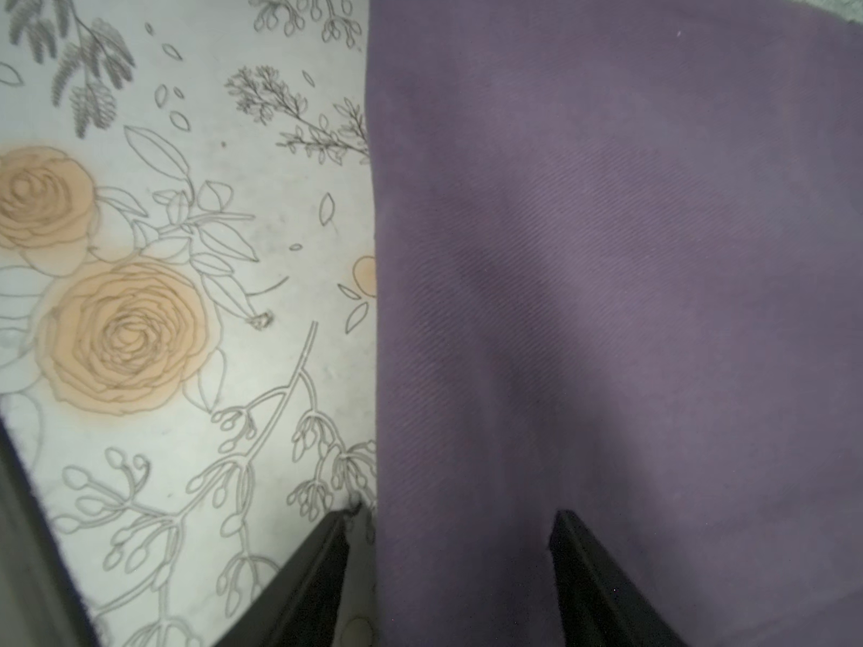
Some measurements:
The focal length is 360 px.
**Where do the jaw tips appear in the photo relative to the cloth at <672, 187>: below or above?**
Below.

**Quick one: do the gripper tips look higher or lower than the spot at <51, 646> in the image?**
Higher.

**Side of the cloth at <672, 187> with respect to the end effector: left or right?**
Right.

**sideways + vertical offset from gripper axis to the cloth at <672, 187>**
Right 2.9 inches / up 2.8 inches.

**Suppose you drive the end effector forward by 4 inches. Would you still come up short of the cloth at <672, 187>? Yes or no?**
No.

